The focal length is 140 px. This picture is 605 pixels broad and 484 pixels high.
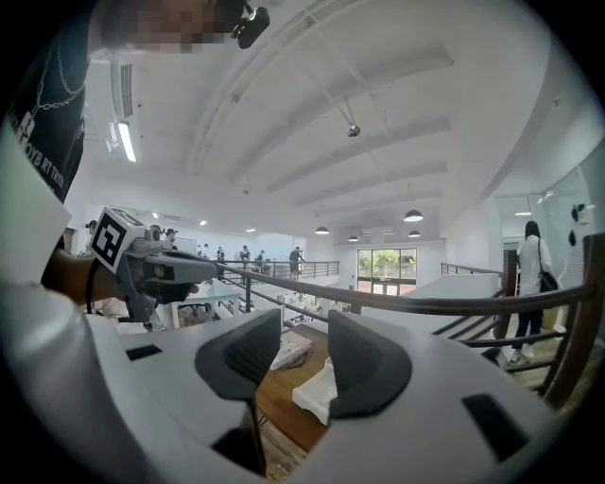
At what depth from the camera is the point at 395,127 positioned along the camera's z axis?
7.449ft

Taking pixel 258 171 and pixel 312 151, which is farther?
pixel 258 171

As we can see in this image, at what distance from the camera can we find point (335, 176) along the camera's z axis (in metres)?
4.50

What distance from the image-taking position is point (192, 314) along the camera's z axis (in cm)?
232.9

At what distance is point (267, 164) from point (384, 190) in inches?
166.19

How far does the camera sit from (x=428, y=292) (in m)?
1.53

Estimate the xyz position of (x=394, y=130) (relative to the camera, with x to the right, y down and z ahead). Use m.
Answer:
(2.014, -2.422, 2.371)

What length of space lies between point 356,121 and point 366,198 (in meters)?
3.62

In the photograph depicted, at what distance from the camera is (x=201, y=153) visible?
107.19 inches

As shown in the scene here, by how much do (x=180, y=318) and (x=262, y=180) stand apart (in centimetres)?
479.9

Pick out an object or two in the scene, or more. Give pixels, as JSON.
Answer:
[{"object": "box", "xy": [317, 392]}]

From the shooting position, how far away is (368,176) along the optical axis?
4325 millimetres

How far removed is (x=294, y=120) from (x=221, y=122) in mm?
1411

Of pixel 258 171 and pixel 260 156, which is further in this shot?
pixel 258 171

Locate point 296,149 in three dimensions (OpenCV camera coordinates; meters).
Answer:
(-0.193, -2.374, 3.372)

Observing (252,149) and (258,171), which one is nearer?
(252,149)

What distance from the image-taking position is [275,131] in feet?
8.85

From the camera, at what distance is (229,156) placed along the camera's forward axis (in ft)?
11.13
